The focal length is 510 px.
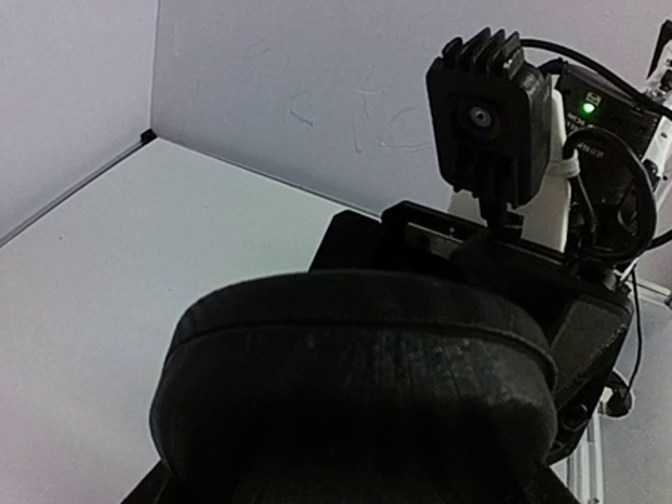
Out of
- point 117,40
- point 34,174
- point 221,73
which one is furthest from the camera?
point 221,73

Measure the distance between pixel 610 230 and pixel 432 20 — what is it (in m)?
0.530

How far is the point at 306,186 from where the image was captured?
90.5 cm

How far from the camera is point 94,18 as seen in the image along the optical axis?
646 millimetres

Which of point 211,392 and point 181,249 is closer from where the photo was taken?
point 211,392

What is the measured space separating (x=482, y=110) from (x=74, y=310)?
1.828 ft

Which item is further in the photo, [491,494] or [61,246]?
[61,246]

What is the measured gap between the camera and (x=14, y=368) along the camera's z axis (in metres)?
0.469

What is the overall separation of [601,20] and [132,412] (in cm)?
77.4

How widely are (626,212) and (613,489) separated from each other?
41.0cm

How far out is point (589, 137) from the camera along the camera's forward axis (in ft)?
0.644

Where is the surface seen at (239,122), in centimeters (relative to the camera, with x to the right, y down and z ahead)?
(-17.4, -23.1, 87.6)

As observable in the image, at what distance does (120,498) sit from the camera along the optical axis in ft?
1.313

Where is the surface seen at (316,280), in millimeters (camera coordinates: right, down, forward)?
(-2, 3, 61)

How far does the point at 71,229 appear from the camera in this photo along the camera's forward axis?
2.160ft

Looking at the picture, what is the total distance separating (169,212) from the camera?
736 millimetres

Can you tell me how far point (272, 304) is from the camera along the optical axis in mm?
60

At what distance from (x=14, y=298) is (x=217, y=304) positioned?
0.610m

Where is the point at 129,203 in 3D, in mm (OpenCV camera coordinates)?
(-317, -71, 733)

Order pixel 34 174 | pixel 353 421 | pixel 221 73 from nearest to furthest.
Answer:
pixel 353 421 → pixel 34 174 → pixel 221 73

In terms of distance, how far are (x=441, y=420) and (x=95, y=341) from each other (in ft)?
1.832

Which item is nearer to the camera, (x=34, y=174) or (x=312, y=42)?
(x=34, y=174)

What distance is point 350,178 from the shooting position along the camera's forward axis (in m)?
0.870
